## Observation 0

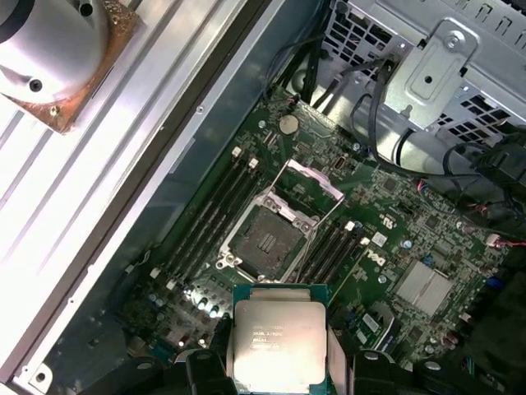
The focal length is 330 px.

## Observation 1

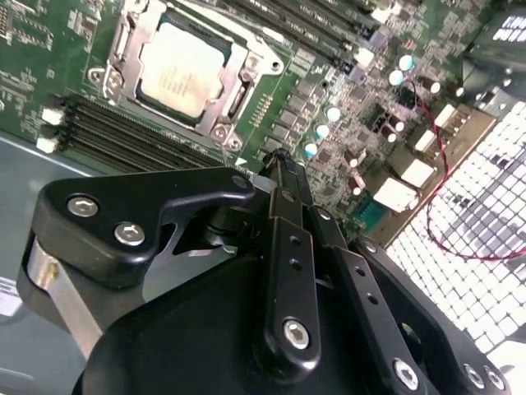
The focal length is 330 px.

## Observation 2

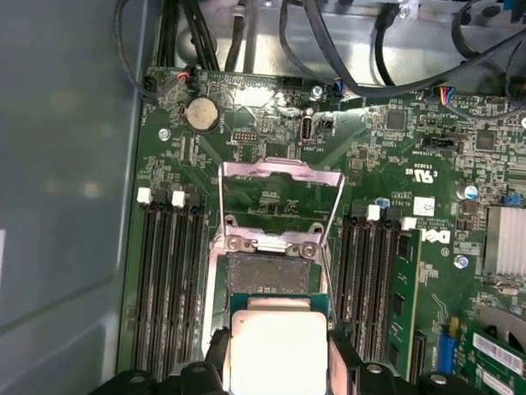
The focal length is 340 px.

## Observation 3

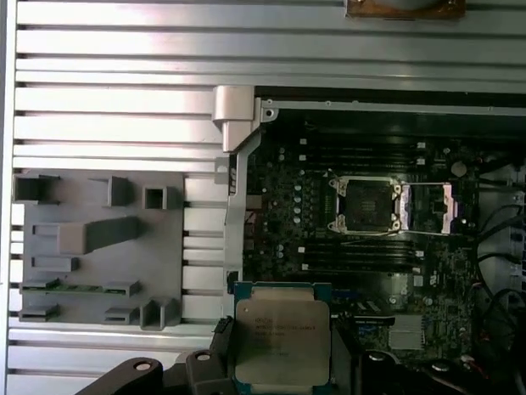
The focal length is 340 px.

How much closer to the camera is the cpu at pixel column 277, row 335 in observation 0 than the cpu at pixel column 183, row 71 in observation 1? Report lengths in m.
0.039 m
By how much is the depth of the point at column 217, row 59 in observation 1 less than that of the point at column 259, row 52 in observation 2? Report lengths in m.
0.047 m
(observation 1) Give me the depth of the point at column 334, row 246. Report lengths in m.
0.105 m
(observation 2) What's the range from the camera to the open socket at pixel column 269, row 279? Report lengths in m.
0.210 m
